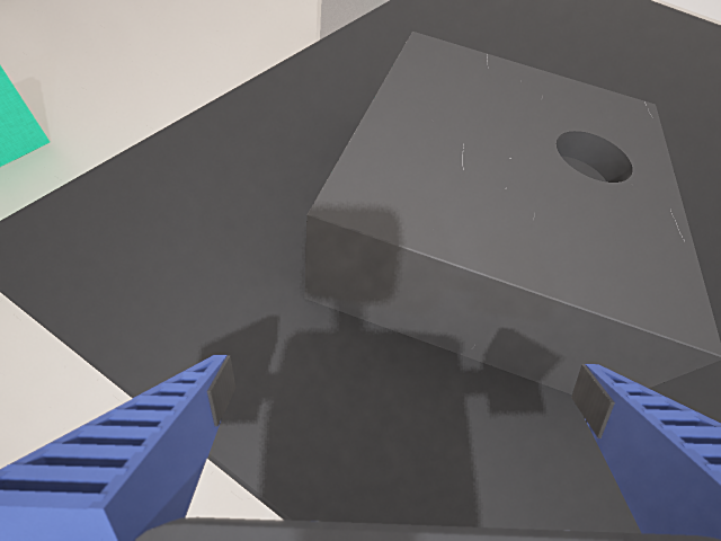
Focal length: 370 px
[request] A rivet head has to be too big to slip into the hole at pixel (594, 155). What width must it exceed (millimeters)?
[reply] 43
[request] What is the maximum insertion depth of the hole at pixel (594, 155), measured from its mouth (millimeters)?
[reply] 18
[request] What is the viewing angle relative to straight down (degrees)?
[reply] 35
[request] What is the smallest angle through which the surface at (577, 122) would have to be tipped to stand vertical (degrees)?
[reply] 90
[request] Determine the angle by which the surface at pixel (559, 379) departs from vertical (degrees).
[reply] 0
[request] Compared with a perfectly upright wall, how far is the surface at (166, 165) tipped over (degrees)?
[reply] 90
